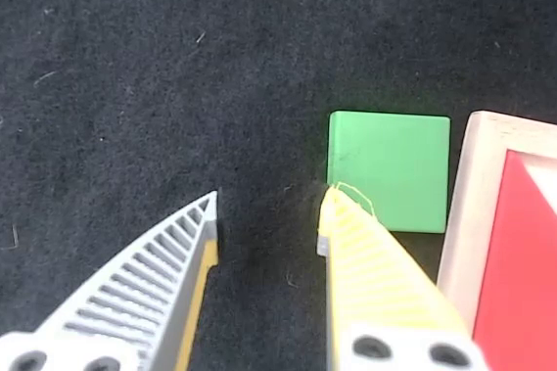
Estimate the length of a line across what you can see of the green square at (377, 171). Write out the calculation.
Real span: about 3.5 cm
Endpoints: (327, 169), (449, 174)
Span in the image = sqrt((449 - 327)^2 + (174 - 169)^2) = 122 px
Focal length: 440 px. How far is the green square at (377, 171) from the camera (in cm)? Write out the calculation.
Depth = focal length * real span / span in the image = 440 * 3.5 / 122 = 12.6 cm
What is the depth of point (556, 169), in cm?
13.8
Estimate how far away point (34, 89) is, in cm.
13.7
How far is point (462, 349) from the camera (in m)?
0.068
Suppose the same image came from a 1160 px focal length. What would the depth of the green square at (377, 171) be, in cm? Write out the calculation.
Depth = focal length * real span / span in the image = 1160 * 3.5 / 122 = 33.3 cm
